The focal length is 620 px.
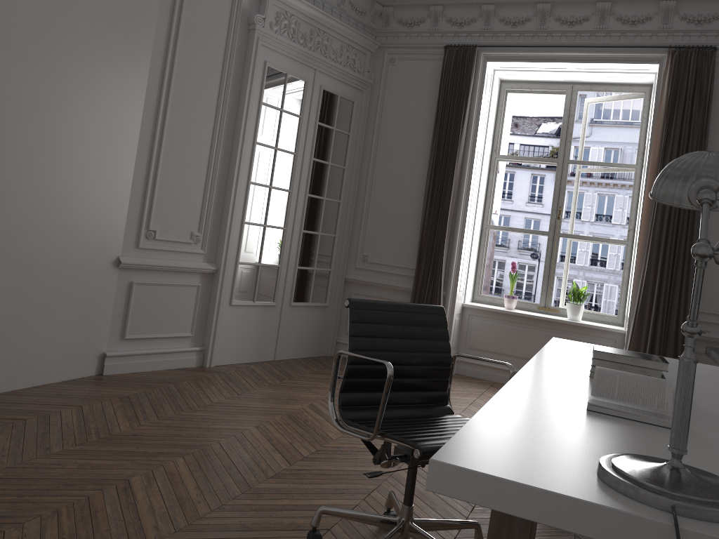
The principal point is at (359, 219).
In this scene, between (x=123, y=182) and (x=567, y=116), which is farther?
(x=567, y=116)

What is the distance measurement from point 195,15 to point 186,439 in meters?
3.03

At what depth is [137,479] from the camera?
2.65 metres

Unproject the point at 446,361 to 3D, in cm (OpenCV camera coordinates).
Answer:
(35, 58, 250)

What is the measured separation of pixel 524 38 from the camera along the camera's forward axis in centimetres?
575

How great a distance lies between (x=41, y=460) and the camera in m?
2.72

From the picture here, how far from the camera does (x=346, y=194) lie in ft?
20.0

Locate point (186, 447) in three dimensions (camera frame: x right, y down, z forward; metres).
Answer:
(-0.87, 1.15, 3.11)

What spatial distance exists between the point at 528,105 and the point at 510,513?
8642mm

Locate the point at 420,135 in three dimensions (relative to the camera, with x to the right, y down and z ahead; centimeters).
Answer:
(59, -82, 607)

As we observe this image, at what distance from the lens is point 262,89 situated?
511cm

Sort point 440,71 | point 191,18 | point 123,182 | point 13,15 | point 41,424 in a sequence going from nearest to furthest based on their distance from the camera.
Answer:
point 41,424 → point 13,15 → point 123,182 → point 191,18 → point 440,71

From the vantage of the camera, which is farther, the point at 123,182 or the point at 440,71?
the point at 440,71

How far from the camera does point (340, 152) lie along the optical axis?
597 cm

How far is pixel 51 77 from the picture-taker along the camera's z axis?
364 cm

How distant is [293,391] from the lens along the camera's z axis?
14.7 feet

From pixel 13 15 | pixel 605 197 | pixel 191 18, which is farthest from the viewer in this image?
pixel 605 197

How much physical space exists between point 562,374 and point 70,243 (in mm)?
3048

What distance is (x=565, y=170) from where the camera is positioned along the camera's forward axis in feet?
20.2

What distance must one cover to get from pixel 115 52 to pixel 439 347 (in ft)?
9.69

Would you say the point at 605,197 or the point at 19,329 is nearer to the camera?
the point at 19,329

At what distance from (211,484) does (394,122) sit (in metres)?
4.19

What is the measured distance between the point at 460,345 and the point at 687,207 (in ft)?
16.2
